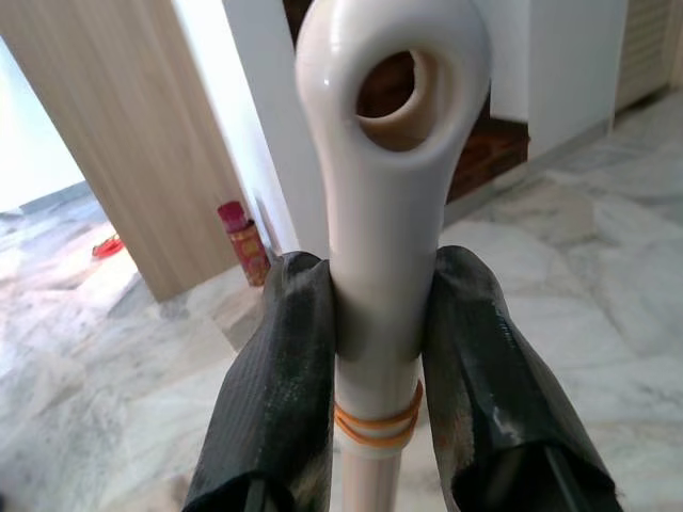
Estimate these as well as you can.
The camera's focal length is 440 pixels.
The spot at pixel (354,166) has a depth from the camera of 65 mm.
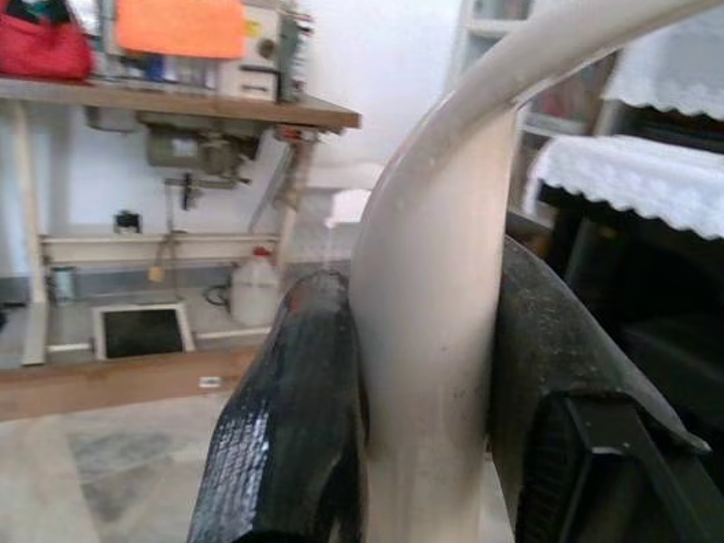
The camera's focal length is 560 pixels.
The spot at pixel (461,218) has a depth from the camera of 70 mm.
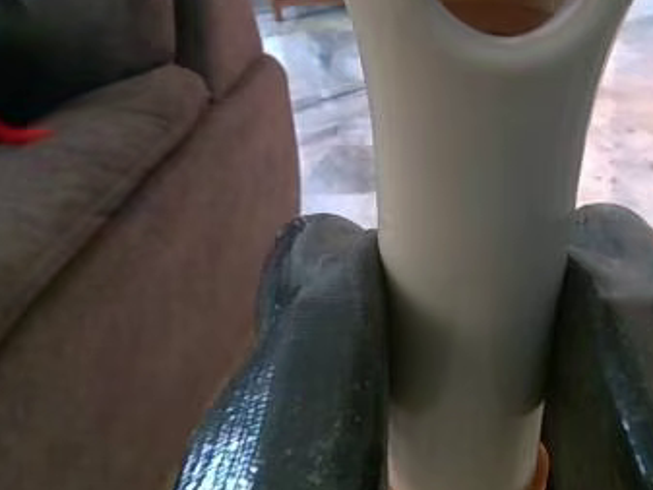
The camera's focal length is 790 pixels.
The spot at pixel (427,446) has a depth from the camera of 94 mm.
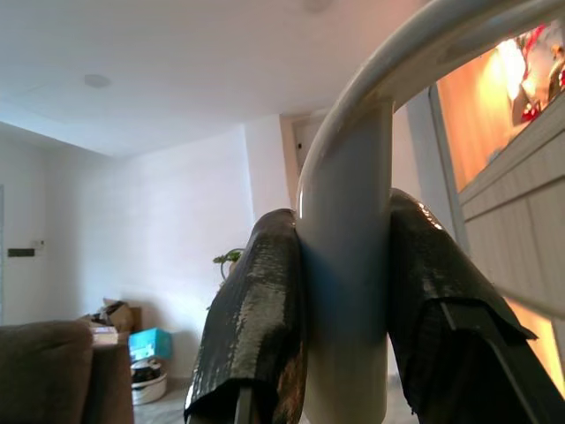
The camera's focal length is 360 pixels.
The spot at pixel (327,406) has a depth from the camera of 86 mm.
